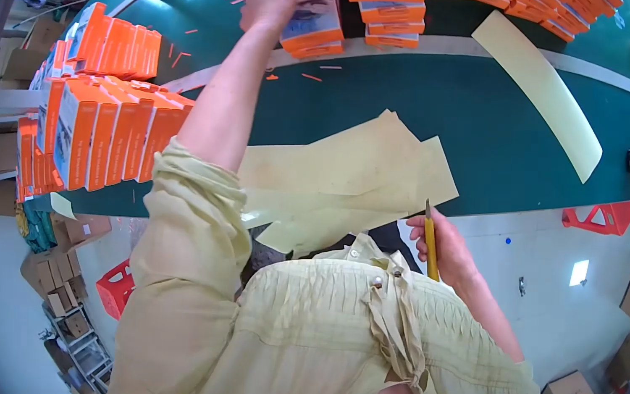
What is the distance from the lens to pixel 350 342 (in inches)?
6.79

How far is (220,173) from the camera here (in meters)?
0.223

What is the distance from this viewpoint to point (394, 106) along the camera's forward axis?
0.414m

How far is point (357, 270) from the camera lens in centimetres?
23.4

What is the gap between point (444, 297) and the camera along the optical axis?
210 millimetres

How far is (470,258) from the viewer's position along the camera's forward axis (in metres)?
0.305

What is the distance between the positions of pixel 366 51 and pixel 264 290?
41.1 cm

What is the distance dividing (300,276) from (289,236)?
295 millimetres

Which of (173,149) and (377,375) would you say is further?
(173,149)

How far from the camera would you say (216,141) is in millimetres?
223

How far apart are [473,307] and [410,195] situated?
0.221m

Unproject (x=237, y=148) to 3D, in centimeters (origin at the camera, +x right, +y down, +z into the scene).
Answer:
(-7.9, -4.9, 25.2)

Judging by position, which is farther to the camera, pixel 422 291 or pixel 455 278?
pixel 455 278

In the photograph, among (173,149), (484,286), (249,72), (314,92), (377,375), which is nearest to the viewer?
(377,375)

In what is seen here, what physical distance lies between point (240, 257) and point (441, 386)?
8.68 inches

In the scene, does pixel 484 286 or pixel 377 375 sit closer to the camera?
pixel 377 375

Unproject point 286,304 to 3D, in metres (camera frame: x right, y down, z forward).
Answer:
(-0.025, 0.092, 0.206)

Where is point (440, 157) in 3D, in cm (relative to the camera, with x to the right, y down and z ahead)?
(21.9, -6.9, 40.9)

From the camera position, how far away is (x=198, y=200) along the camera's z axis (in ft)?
0.660

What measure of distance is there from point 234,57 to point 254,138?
0.257m

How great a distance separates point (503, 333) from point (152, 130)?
60.1cm

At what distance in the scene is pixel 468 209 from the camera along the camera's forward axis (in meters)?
0.411

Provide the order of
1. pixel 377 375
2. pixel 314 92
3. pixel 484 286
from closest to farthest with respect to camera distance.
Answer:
pixel 377 375 < pixel 484 286 < pixel 314 92
